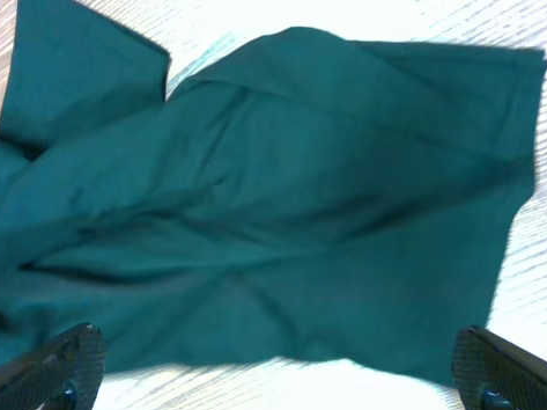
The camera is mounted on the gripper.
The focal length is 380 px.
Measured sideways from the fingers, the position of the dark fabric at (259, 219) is two centimetres left.
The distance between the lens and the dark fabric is thirty-six centimetres.
